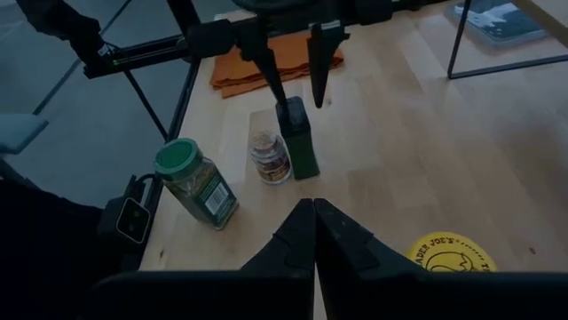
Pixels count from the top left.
Checking: how far is the surface at x=83, y=187 from my camera right now? Tell me briefly.
Approximately 1.73 m.
Does the surface at x=4, y=108 lie beyond 5 m of the camera? Reply YES or NO.
NO
What's the depth of the surface at x=159, y=224 in this frame? Tell me briefly.
Approximately 0.36 m.
